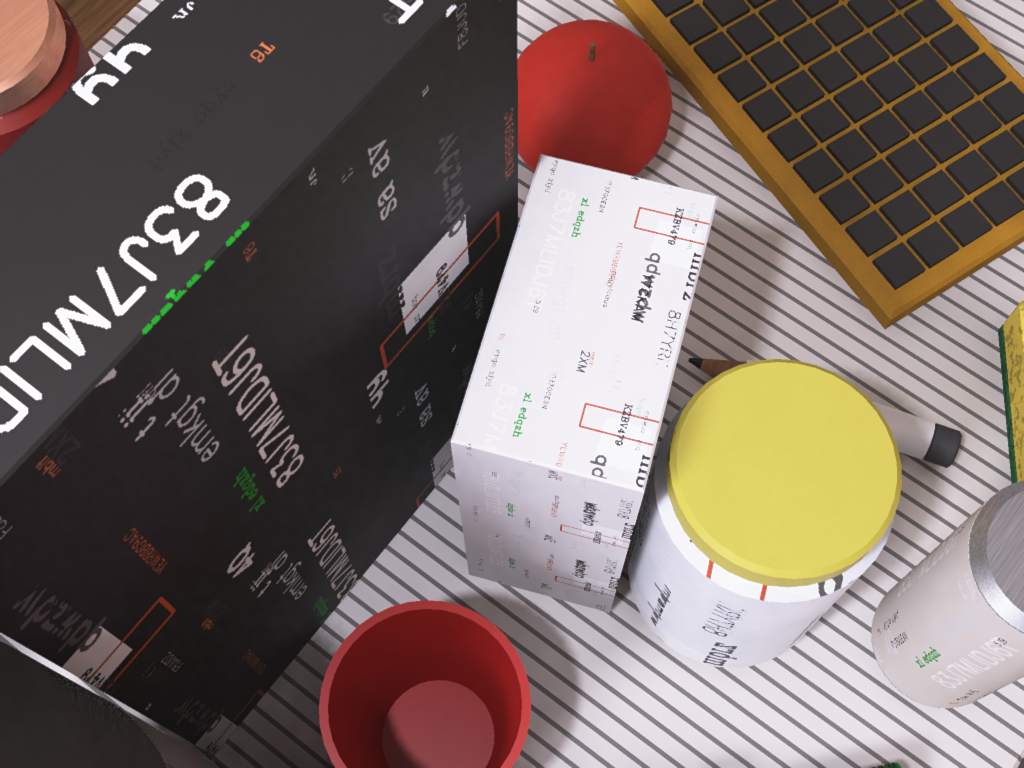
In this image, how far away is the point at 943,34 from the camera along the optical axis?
0.628 m

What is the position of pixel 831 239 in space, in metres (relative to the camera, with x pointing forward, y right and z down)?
(0.591, 0.141, -0.064)

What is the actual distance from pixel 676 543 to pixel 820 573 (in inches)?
1.86

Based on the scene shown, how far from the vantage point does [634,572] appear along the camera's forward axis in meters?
0.520

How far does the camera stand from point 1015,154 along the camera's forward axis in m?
0.603

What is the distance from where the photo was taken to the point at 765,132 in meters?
0.612

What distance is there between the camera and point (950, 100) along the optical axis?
61.4 centimetres

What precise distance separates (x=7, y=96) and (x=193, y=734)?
0.234 m

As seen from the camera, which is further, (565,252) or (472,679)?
(472,679)

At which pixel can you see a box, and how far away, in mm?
[576, 378], 406 mm

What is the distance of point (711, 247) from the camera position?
1.986ft

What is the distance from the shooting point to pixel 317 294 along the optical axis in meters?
0.343

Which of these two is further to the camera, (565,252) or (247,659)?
(247,659)

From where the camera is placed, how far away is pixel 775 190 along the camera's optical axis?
60.9 cm

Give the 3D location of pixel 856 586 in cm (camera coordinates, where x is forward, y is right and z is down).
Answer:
(54.6, 14.0, 8.2)

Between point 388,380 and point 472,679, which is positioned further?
point 472,679

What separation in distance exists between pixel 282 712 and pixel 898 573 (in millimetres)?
254
